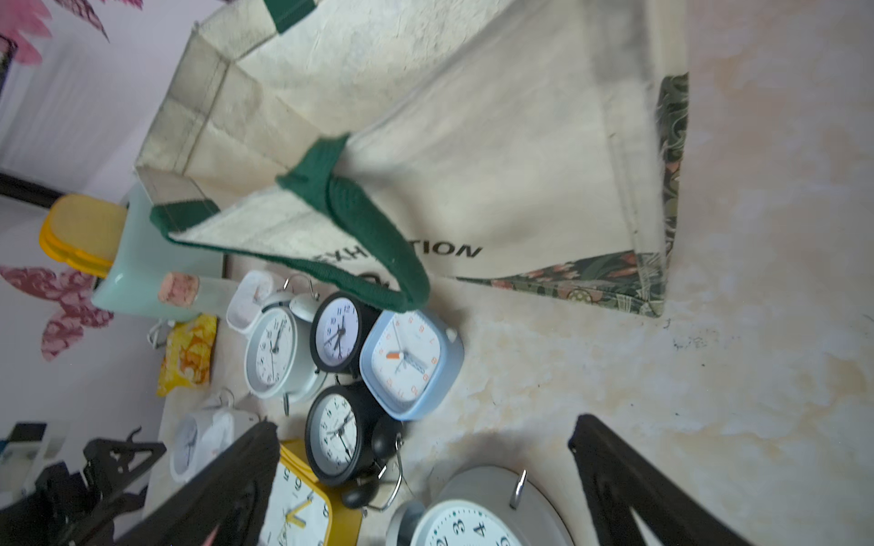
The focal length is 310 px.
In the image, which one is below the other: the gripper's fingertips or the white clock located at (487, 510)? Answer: In the image, the white clock located at (487, 510) is below the gripper's fingertips.
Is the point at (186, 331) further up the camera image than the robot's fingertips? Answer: Yes.
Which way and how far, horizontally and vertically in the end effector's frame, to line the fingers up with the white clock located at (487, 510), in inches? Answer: It's 1.6 in right and 5.6 in down.
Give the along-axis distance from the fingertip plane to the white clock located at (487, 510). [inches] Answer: Something like 2.1 in.
